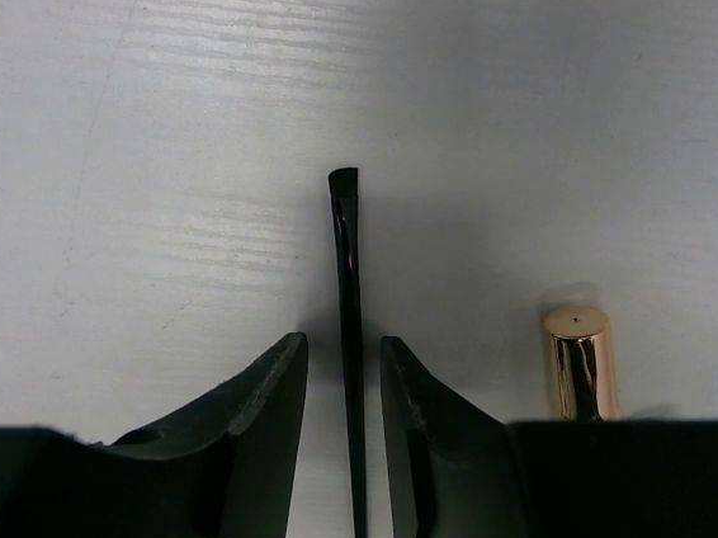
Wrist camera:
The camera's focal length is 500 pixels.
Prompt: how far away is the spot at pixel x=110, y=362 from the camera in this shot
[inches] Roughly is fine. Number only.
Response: 6

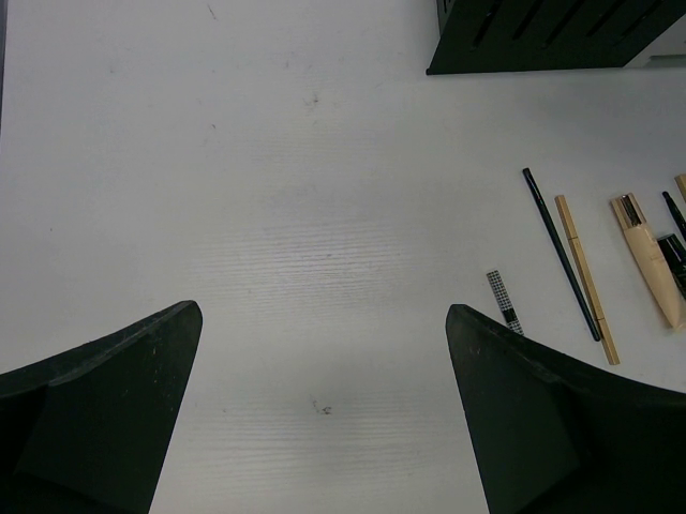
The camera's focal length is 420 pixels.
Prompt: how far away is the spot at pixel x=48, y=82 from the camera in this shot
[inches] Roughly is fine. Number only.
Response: 15

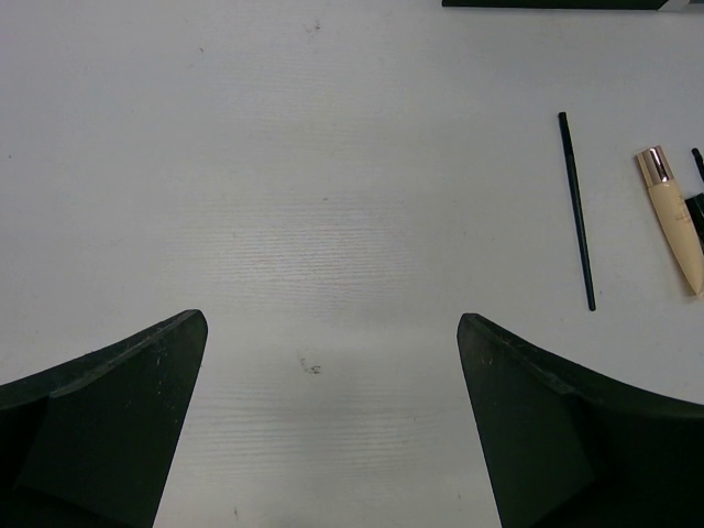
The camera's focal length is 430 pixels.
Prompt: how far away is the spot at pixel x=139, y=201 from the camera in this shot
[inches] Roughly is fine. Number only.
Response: 13

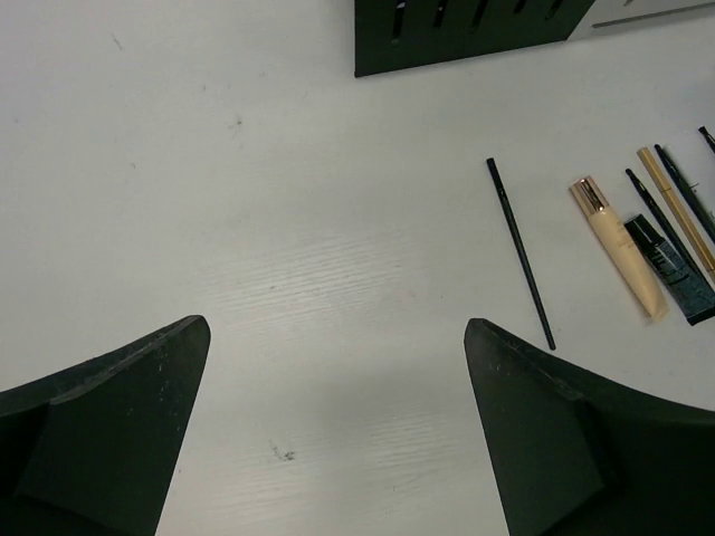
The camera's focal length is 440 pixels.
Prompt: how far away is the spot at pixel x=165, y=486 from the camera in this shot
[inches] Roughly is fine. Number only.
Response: 5

